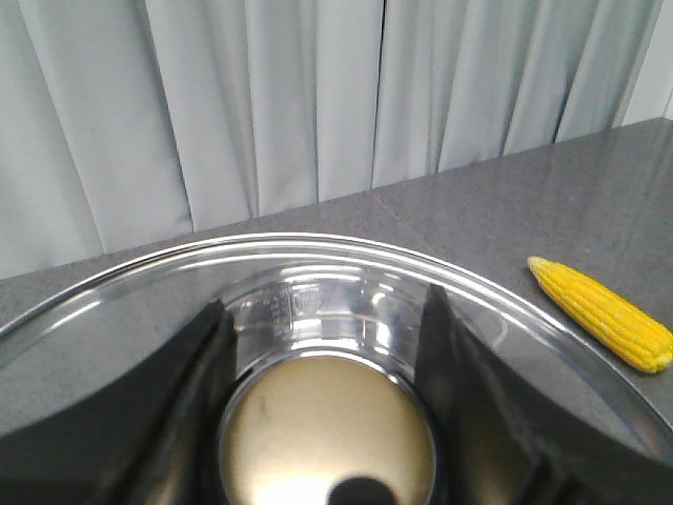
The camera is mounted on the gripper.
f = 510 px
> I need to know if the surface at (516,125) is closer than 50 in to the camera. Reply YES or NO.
YES.
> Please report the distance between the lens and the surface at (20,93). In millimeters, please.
Approx. 529 mm.
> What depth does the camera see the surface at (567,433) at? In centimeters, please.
Approx. 7.3 cm.
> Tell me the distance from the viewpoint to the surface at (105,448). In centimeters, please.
Approx. 6.5 cm.
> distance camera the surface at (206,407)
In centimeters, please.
Approx. 9.5 cm.
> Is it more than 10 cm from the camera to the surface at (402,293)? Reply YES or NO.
YES.
